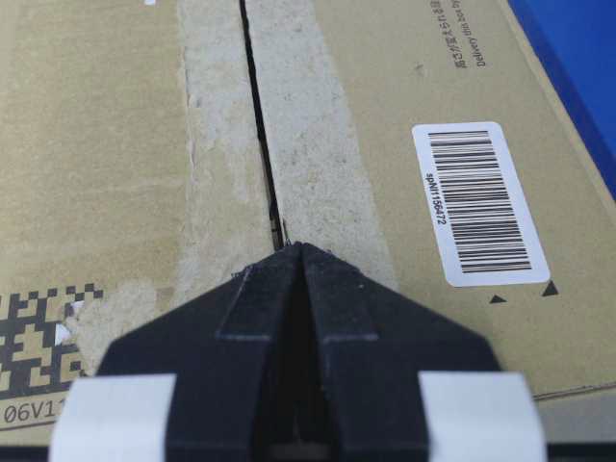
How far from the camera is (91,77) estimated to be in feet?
0.619

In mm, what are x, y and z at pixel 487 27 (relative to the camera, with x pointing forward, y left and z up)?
(200, -59, 68)

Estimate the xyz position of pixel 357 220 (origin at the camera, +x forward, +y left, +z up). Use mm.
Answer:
(160, -14, 5)

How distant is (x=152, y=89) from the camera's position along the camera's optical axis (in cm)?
18.5

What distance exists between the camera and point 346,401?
8.0 centimetres

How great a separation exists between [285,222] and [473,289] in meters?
0.049

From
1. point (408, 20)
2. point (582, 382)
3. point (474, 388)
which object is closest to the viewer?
point (474, 388)

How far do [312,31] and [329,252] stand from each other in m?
0.082

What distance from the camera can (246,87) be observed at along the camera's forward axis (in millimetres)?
184

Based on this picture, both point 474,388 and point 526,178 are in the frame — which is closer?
point 474,388

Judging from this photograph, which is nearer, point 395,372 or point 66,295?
point 395,372

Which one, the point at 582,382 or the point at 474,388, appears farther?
the point at 582,382

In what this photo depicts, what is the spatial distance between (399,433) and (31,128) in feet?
0.483

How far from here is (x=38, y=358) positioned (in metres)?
0.142

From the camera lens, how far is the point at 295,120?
17.7 cm

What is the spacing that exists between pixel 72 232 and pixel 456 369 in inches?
4.37

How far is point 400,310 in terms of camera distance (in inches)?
4.21

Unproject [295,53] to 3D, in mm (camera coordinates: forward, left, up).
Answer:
(192, 3, 57)

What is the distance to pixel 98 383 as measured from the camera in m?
0.083

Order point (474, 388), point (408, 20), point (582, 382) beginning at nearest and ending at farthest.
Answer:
point (474, 388) → point (582, 382) → point (408, 20)

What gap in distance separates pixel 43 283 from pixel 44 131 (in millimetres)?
50

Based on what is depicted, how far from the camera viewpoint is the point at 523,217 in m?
0.162

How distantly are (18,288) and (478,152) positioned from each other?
12.5 cm
